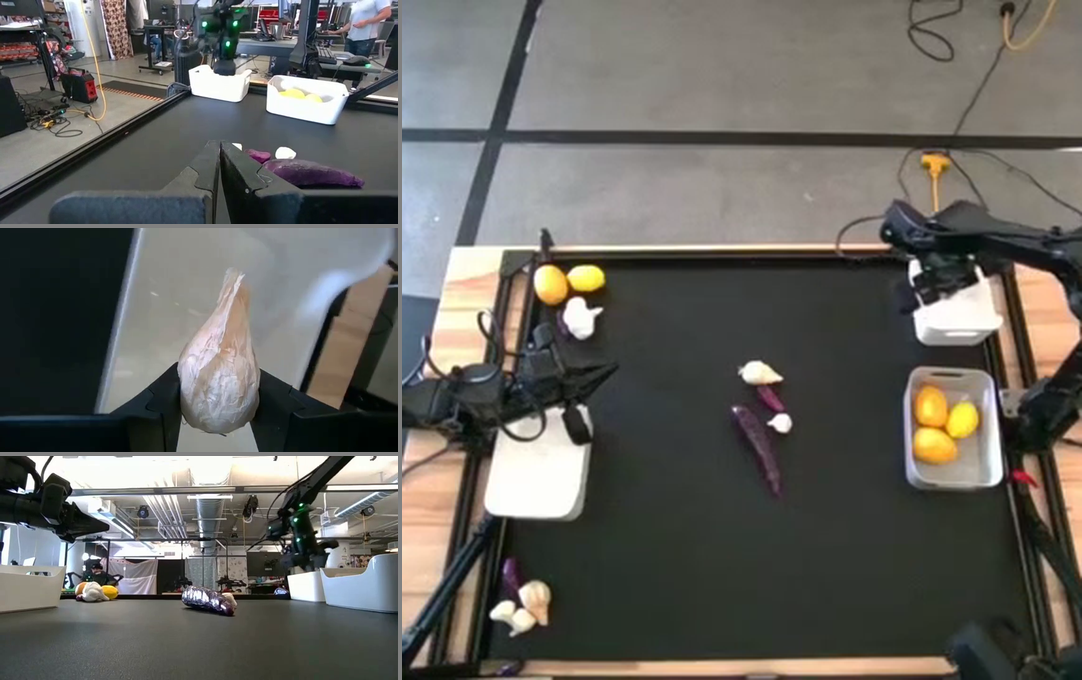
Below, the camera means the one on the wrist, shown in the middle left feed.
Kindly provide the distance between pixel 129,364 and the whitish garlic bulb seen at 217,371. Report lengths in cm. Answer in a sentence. Measured point to point, pixel 129,364 and the whitish garlic bulb seen at 217,371 are 11.2 centimetres apart.
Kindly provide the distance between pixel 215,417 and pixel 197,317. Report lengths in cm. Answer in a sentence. Measured point to point, pixel 215,417 and pixel 197,317 are 11.8 centimetres apart.
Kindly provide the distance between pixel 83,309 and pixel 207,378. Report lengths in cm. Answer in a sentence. Measured point to point, pixel 83,309 and pixel 207,378 are 12.3 centimetres apart.
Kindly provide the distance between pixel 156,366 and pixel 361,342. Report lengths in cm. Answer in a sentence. Measured point to point, pixel 156,366 and pixel 361,342 are 27.7 centimetres apart.
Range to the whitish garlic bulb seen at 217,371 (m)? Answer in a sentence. The whitish garlic bulb seen at 217,371 sits 0.077 metres from the camera.
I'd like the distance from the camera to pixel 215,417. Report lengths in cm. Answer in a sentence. In camera coordinates, pixel 215,417 has a depth of 7.6 centimetres.
